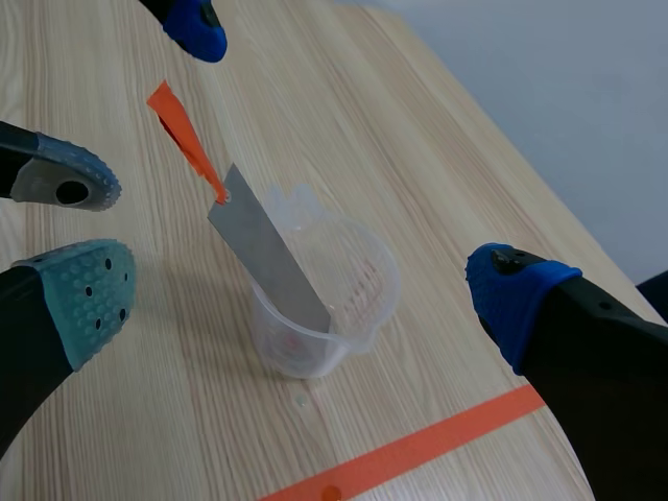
distance from camera to the point at (130, 431)? -> ~24.0 centimeters.
The point at (85, 66) is how far from the grey metal strip at (268, 254)? -> ~34.3 centimeters.
how far away is the point at (432, 221) from the point at (422, 479) -> ~24.4 centimeters.
Check which of the point at (85, 66) and the grey metal strip at (268, 254) is farther from the camera. -> The point at (85, 66).
